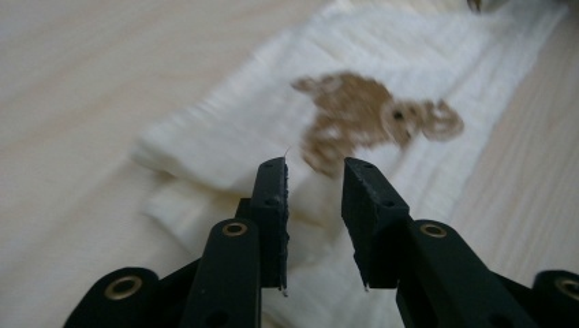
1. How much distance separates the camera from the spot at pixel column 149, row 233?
4.9 inches
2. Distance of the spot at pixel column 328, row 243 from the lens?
5.2 inches
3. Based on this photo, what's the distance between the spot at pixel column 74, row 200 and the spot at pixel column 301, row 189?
3.8 inches
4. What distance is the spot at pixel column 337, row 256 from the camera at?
5.1 inches
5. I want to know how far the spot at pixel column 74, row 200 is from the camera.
5.0 inches
